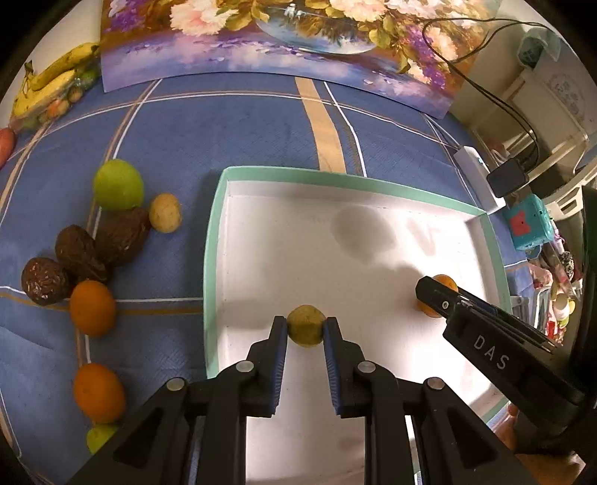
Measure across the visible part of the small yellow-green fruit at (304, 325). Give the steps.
Physical size ≈ 2.2 cm
Edges: (301, 346), (308, 305)
Apparent size = √((308 − 301)² + (346 − 305)²) = 42 px
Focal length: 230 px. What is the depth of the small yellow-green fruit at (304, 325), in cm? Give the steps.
Depth = focal length × physical size ÷ apparent size = 230 × 2.2 ÷ 42 = 12.0 cm
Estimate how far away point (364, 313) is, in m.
0.155
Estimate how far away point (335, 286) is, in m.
0.156
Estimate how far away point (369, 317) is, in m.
0.155
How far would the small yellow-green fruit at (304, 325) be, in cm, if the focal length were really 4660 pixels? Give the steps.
Depth = focal length × physical size ÷ apparent size = 4660 × 2.2 ÷ 42 = 244.1 cm
